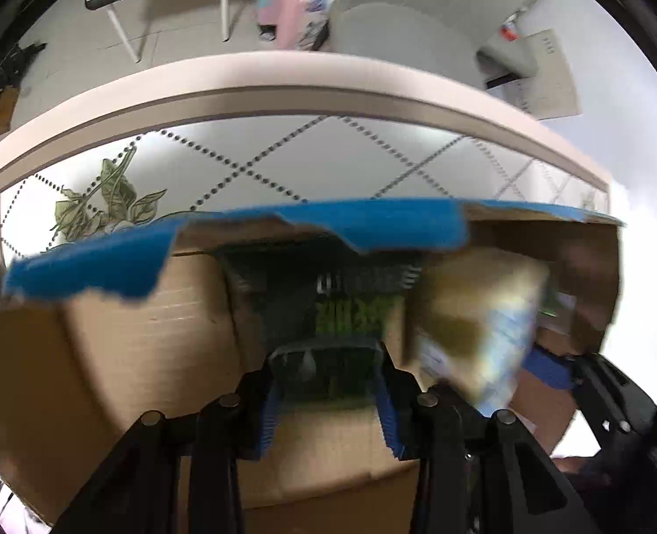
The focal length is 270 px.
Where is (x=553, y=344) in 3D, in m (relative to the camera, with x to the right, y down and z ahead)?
(0.159, 0.052, 0.134)

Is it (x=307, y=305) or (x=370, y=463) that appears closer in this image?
(x=307, y=305)

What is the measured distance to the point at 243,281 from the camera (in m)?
0.102

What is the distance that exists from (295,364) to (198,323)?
0.074m

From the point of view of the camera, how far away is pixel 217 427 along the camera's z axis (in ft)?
0.194

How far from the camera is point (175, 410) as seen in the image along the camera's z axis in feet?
0.480

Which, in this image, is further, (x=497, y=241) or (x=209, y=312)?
(x=497, y=241)

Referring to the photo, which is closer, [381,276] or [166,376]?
[381,276]

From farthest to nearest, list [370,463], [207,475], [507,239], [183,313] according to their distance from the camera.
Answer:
1. [370,463]
2. [507,239]
3. [183,313]
4. [207,475]

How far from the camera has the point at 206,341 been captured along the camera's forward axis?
0.146 meters

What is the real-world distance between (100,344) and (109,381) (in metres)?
0.030

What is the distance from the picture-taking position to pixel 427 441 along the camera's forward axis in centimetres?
5.6

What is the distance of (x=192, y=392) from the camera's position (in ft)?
0.485

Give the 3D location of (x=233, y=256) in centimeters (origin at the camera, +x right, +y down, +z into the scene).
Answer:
(-3.7, -0.4, 10.1)

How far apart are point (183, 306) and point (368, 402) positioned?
0.369 feet

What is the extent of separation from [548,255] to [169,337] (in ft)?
0.817

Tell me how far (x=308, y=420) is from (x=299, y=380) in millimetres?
95

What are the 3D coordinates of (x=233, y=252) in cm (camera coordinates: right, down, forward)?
(-3.7, -0.6, 10.1)

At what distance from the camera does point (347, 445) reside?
0.190 m

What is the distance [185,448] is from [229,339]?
0.095 metres

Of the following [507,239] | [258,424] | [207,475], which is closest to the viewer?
[207,475]

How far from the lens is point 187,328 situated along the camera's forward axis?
14.1cm

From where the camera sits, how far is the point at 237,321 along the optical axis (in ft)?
0.489
